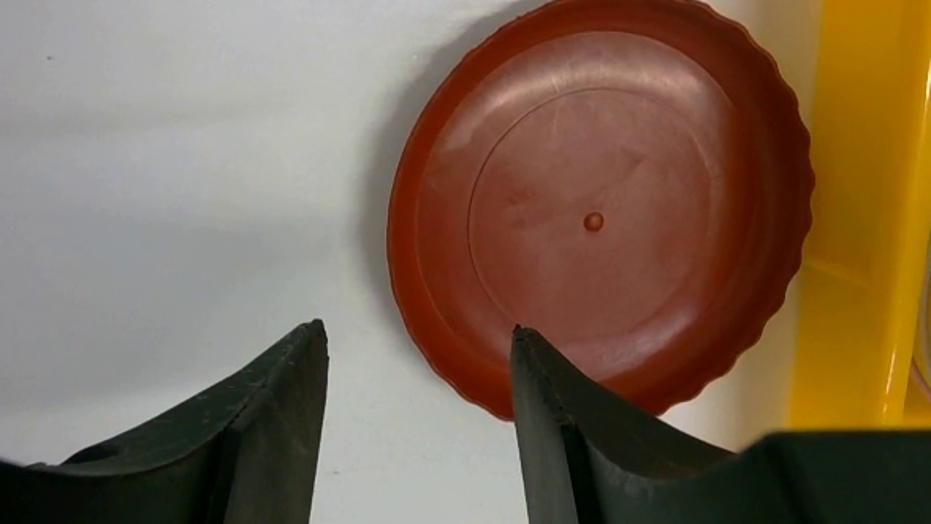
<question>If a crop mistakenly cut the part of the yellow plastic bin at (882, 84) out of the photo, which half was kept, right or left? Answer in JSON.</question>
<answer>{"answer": "left"}</answer>
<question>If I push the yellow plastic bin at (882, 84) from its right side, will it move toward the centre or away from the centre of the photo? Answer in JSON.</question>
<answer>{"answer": "toward the centre"}</answer>
